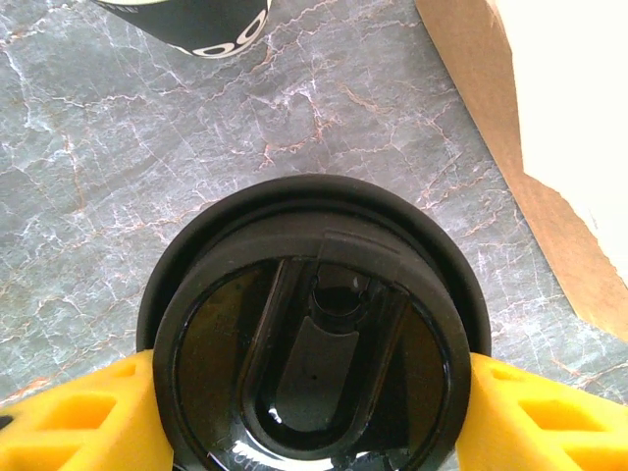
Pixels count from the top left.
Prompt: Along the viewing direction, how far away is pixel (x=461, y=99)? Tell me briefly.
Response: About 207 mm from the camera.

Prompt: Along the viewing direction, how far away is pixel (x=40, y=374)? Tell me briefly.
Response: About 230 mm from the camera.

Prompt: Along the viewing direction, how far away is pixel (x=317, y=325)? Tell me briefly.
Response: About 82 mm from the camera.

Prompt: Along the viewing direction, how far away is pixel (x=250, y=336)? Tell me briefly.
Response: About 83 mm from the camera.

